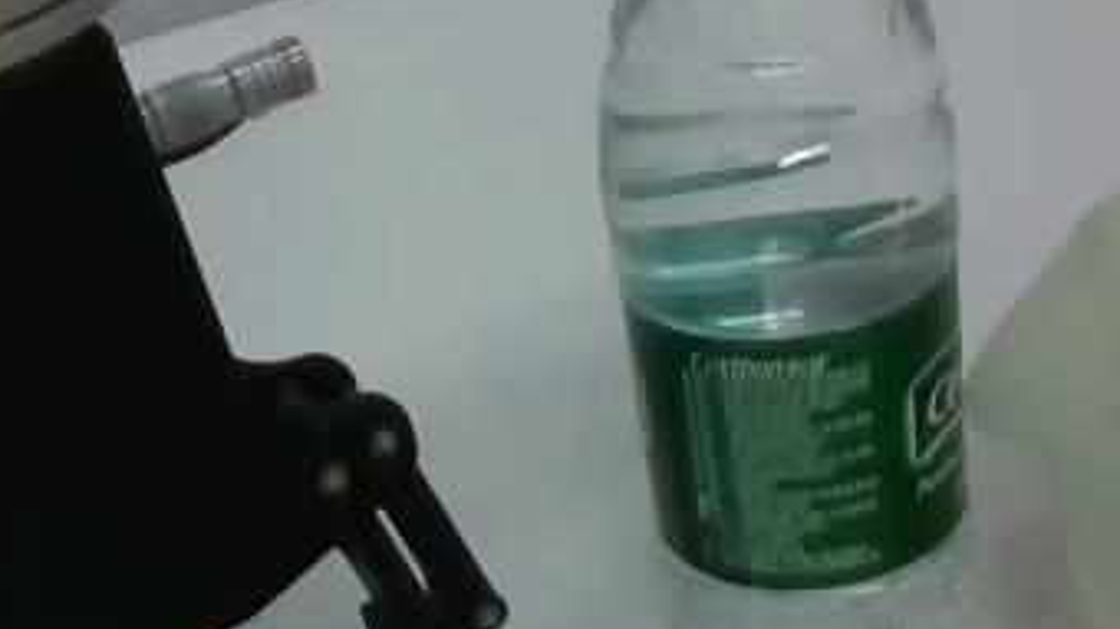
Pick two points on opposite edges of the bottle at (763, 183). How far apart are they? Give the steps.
Real size ≈ 5.7 cm
Opposite edges: (605, 194), (954, 171)
Size in pixels = √((954 − 605)² + (194 − 171)²) = 350 px
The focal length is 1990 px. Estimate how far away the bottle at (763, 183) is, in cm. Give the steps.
Distance = focal length × real size / size in pixels = 1990 × 5.7 / 350 = 32.4 cm
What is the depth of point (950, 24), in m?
0.622
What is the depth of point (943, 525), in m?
0.361
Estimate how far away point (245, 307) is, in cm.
55.1
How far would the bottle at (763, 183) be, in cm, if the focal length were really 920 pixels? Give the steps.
Distance = focal length × real size / size in pixels = 920 × 5.7 / 350 = 15.0 cm
